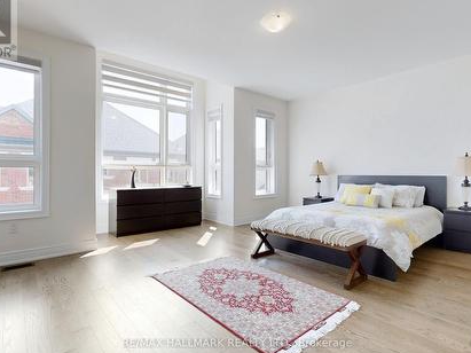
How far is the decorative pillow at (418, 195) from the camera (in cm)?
411.3
